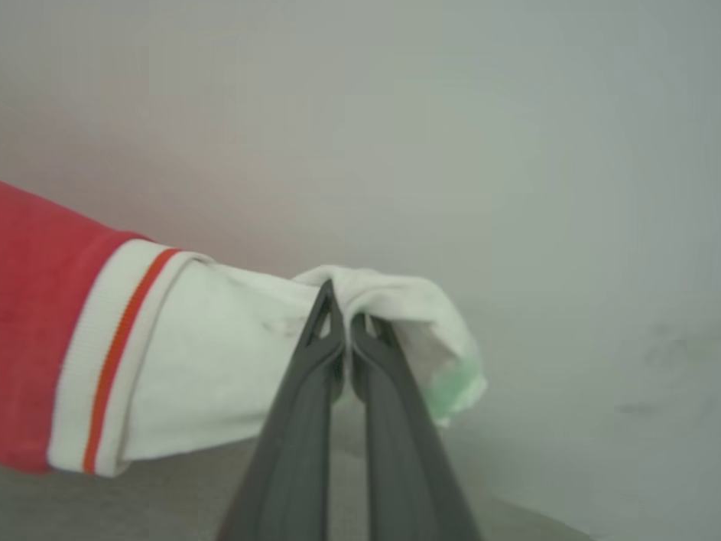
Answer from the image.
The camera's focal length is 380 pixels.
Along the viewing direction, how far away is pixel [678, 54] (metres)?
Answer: Around 0.227 metres.
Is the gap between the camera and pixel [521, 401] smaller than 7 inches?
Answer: no
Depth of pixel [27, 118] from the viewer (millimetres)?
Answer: It's 289 millimetres away.
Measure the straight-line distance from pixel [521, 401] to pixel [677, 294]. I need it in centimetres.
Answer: About 16.9 centimetres apart.
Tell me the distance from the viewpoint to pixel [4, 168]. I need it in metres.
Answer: Roughly 0.318 metres.
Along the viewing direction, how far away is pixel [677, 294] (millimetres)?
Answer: Around 323 millimetres.
